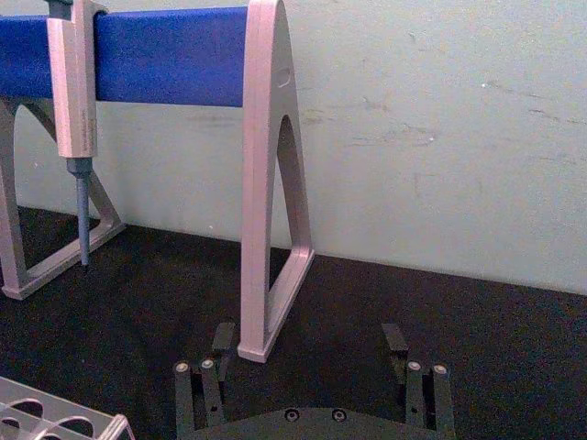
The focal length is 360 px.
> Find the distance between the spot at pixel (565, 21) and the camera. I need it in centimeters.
29.1 cm
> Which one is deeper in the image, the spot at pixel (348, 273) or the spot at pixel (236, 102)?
the spot at pixel (348, 273)
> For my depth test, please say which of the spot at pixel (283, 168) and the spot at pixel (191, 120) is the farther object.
the spot at pixel (191, 120)
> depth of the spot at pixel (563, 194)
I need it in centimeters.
35.0 cm
